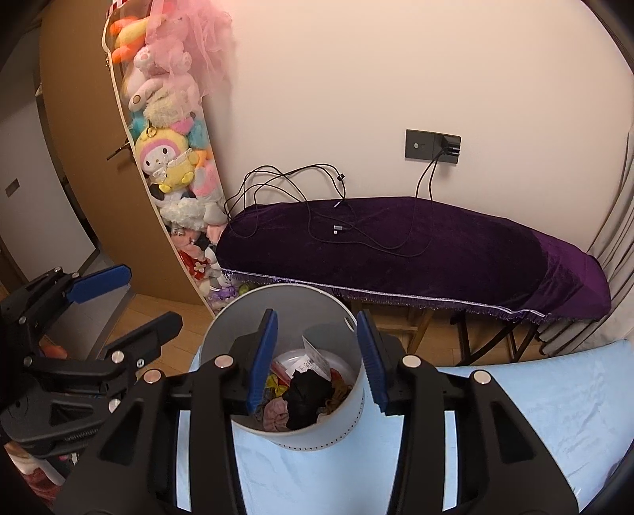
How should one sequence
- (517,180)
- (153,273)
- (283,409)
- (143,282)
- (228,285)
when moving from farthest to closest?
(143,282) → (153,273) → (228,285) → (517,180) → (283,409)

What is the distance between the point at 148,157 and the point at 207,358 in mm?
553

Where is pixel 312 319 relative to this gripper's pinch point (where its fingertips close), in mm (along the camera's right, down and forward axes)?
(-9, 74, 284)

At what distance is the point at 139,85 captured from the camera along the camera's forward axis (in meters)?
0.399

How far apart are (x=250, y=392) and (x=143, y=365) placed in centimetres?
6.8

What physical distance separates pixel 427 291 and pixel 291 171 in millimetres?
554

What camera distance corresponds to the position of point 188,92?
1.608 feet

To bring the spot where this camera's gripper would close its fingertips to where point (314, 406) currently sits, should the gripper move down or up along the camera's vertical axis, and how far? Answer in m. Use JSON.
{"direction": "down", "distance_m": 0.234}

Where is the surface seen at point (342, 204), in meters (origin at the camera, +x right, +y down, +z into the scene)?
(0.080, -0.158, 0.743)

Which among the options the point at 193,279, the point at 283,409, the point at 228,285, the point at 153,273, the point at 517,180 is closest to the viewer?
the point at 283,409

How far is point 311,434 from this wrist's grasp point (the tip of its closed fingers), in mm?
217

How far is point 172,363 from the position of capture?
105.4 cm

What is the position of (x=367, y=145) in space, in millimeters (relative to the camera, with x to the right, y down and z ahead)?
(151, -322, 660)

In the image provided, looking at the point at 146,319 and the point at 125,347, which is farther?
the point at 146,319

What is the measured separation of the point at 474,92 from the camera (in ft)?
1.503

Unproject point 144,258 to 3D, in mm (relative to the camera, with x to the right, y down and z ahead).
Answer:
(-966, 20, 1122)

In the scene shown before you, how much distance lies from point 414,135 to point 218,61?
1.967ft

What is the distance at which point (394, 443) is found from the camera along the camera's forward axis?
37.7 cm

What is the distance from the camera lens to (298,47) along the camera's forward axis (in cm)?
49.2

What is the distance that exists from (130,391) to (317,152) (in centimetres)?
75.0

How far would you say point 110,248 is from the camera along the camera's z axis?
1175 millimetres

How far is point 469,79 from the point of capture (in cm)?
43.8

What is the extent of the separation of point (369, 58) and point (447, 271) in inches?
23.58

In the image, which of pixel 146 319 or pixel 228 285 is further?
pixel 146 319

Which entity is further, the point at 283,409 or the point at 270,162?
the point at 270,162

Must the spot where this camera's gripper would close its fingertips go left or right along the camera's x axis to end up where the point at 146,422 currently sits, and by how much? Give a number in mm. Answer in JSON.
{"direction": "left", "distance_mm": 50}

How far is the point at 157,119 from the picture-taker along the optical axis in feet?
1.494
